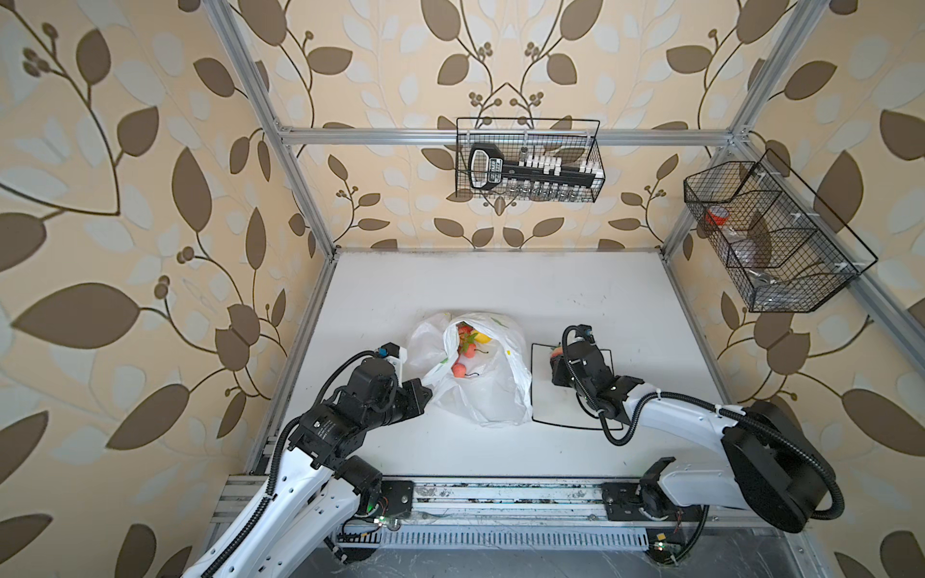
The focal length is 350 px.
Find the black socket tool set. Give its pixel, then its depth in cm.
(529, 175), 85.9 cm
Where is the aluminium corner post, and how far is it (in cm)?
(798, 29), 73.9 cm
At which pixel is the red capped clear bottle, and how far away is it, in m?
(717, 215), 0.893 m
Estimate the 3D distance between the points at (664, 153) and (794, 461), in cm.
80.7
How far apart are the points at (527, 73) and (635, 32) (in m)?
0.240
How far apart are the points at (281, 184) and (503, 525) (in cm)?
102.8
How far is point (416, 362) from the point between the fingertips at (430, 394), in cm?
10.7
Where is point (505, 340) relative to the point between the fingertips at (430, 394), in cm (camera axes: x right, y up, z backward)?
15.7, 11.1, -1.5
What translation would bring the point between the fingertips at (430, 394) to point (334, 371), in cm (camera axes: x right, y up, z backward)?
-18.3, 6.1, 5.0
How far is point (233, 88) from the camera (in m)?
0.807
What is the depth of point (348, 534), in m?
0.744
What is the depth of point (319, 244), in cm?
122.1
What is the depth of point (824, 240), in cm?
66.7
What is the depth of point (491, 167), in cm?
85.5
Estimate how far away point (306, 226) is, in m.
1.145
